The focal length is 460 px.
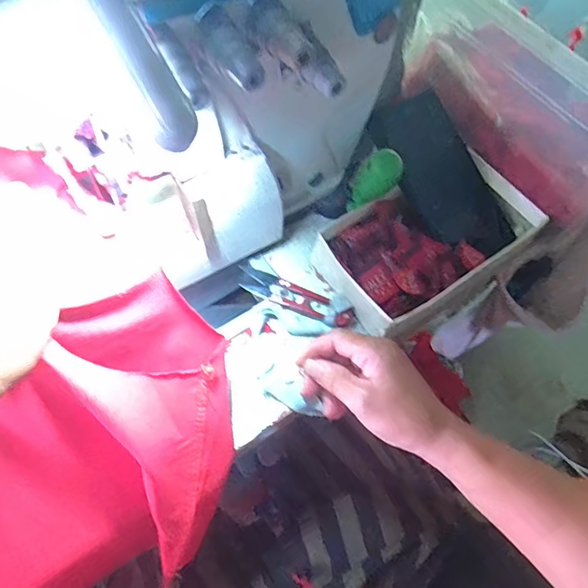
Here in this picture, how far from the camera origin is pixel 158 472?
29.7 centimetres

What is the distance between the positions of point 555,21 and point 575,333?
3.633 feet

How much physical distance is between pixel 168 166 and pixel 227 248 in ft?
0.30

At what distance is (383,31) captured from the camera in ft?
1.08

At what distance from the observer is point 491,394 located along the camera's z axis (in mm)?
1194

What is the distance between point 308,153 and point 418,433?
238 mm

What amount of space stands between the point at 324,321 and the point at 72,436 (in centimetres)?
20.3

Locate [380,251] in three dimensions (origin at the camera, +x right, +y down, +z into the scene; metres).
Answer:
(0.073, -0.036, 0.393)

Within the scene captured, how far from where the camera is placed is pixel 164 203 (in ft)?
1.09

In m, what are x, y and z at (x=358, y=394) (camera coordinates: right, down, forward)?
(0.044, 0.069, 0.318)

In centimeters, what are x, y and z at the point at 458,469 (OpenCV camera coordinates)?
(11.1, 11.9, 31.4)

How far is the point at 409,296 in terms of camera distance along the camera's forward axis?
0.37 metres

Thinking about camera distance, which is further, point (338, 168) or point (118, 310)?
point (338, 168)

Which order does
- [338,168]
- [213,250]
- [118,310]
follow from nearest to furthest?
[118,310]
[213,250]
[338,168]

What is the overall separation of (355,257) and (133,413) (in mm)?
209

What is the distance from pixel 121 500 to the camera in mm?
305

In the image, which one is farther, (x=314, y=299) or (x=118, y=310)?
(x=314, y=299)

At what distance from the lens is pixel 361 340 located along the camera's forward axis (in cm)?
32.7

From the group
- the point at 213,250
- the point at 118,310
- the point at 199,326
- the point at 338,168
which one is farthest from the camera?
the point at 338,168

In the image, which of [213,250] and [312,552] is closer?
[213,250]

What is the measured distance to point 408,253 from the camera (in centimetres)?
39.1

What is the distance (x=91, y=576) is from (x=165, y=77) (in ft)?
1.02

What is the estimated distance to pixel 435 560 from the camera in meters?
0.43
